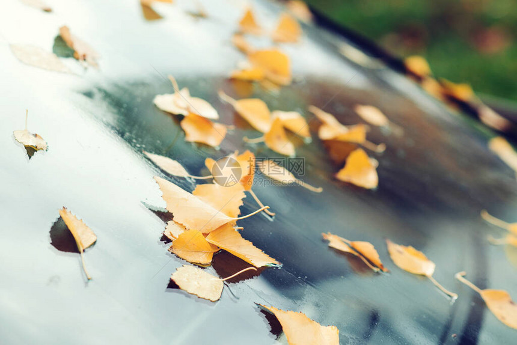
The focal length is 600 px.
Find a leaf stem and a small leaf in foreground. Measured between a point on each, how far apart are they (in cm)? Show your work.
Leaf stem: pixel (237, 273), depth ≈ 28.8 cm
Small leaf in foreground: pixel (239, 246), depth ≈ 29.8 cm
Offset in the image plane ≈ 1.2 cm
Depth offset = 29.8 - 28.8 = 1.0 cm
Distance = √(offset in the image plane² + depth offset²) = √(1.2² + 1.0²) = 1.6 cm
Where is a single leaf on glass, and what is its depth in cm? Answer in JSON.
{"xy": [193, 208], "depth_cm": 30.5}
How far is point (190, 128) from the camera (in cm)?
36.8
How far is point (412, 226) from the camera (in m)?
0.40
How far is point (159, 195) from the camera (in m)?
0.31
